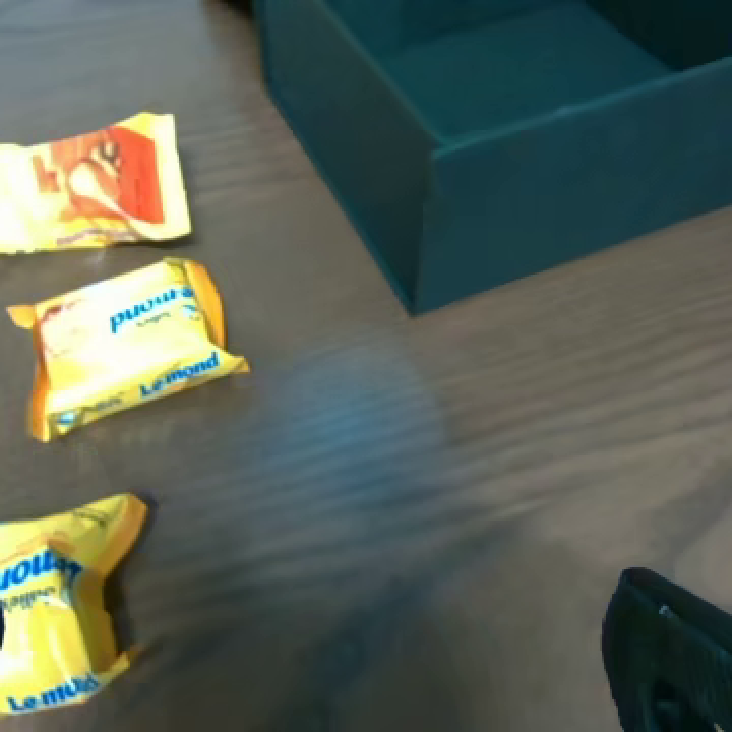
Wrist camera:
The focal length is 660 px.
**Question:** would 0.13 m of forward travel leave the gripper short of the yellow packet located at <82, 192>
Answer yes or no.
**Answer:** Yes.

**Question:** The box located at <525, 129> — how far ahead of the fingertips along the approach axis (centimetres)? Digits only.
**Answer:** 14.4

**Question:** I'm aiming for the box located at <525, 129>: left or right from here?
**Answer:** right

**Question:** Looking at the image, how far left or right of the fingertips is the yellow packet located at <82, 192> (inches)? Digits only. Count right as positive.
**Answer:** -3.6

